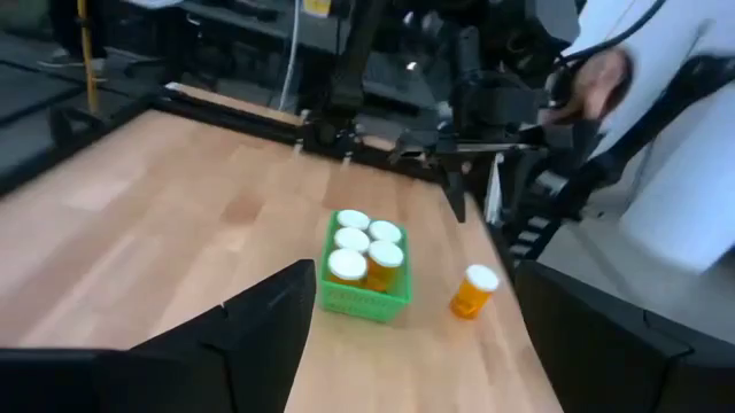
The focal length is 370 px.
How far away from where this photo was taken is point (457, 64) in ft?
1.312

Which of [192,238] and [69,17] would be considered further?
[69,17]

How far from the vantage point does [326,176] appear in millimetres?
742

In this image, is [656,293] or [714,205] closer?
[656,293]

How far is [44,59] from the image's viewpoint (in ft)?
9.005

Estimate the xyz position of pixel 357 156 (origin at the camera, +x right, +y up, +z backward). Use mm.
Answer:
(-29, 118, -822)

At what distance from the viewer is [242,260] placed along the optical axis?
487mm

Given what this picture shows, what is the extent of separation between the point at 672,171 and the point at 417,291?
3.179m

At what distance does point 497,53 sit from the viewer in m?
0.372

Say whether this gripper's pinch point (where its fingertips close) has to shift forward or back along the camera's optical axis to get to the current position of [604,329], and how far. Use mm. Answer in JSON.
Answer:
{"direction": "back", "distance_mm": 45}

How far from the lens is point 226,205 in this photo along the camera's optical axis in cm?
57.2

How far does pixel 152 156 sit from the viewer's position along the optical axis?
24.44 inches

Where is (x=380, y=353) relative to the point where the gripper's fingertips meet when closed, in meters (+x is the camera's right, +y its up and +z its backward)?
(0.001, -0.148, -0.320)

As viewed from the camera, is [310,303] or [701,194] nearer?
[310,303]

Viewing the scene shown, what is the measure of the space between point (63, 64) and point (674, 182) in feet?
15.331

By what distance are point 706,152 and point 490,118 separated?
10.492 ft

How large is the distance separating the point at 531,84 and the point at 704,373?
38.3 cm

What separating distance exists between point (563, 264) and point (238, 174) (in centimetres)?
228.2

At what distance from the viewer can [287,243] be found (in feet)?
1.774

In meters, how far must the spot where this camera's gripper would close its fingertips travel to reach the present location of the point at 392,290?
0.373

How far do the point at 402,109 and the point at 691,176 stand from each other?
8.802ft

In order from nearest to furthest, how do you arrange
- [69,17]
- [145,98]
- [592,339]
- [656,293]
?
[592,339]
[145,98]
[69,17]
[656,293]

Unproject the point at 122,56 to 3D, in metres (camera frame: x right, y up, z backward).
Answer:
(-1.984, 1.225, -2.935)

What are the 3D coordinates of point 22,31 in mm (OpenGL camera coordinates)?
(-2692, 1381, -2853)

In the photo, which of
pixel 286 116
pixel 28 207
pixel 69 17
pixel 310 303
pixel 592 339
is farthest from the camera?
pixel 69 17

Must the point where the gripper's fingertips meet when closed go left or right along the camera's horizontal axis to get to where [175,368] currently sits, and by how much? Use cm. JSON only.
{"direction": "left", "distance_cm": 3.7}

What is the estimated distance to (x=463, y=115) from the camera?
1.261 feet
